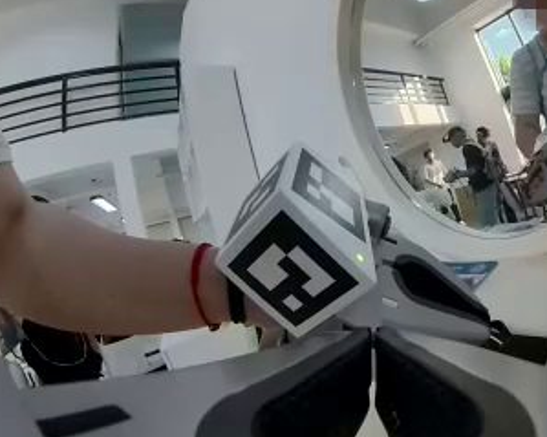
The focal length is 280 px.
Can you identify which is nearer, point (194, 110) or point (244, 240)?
point (244, 240)

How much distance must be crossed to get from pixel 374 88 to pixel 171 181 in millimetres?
3616

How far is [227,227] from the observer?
128.1 centimetres

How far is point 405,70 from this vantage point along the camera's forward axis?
16.89 inches

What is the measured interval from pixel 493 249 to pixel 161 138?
12.636 ft

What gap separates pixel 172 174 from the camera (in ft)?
12.391

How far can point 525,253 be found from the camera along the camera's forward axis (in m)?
0.250

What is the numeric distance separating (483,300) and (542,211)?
6.44 inches

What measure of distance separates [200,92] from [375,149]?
107.5 centimetres

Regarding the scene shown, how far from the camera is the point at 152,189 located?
145.21 inches

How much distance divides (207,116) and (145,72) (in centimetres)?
329.6

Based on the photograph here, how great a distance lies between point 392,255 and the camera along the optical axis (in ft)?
0.630

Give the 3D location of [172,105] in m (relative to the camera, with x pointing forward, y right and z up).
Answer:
(3.813, -1.462, 1.518)

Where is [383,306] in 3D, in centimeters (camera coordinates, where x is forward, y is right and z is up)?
(15.4, 6.3, -5.4)

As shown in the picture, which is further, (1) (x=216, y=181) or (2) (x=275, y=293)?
(1) (x=216, y=181)

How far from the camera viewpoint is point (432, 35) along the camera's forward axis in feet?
1.162

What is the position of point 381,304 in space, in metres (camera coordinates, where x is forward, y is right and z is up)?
(0.155, 0.062, -0.053)

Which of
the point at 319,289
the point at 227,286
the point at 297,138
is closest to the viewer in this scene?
the point at 319,289

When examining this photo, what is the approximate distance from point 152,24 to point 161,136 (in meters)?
1.921

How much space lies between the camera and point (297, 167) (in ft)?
0.481

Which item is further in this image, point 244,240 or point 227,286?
point 227,286

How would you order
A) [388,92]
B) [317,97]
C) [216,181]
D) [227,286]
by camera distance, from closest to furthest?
[227,286]
[388,92]
[317,97]
[216,181]

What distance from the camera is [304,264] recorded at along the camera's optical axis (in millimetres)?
133
